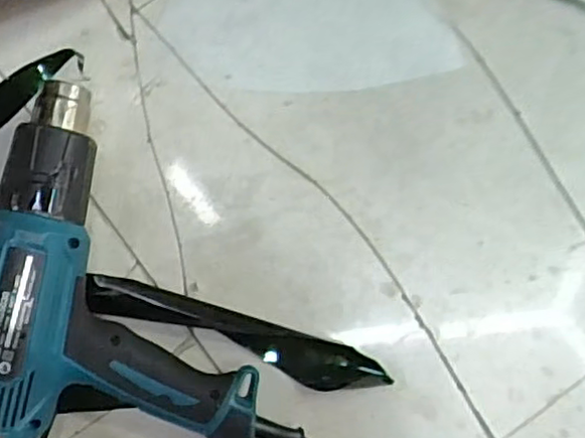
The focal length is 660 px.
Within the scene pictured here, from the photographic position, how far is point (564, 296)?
479 mm

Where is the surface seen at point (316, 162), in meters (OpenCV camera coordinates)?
(0.015, -0.040, 0.483)

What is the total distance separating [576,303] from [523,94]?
0.486 ft

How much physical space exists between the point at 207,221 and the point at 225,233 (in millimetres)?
15

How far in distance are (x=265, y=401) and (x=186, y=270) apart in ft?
0.347

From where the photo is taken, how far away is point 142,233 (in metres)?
0.459

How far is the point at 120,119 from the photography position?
46.2cm

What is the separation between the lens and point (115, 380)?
412 mm

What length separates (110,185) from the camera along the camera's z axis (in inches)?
17.99

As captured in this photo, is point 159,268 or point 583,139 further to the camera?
point 583,139

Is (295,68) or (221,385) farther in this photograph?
(295,68)

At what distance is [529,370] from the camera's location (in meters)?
0.484

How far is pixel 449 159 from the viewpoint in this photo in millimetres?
496

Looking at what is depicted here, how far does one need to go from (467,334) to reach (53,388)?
0.283m

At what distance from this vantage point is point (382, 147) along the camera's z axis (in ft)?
1.603

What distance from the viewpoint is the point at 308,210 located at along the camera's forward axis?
0.475m

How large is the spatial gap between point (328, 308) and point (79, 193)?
0.624 feet

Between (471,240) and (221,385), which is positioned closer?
(221,385)

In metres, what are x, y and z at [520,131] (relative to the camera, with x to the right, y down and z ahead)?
(0.154, -0.061, 0.497)

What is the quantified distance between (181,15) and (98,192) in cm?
14.2

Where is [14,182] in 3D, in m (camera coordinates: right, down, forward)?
(-0.174, -0.023, 0.391)
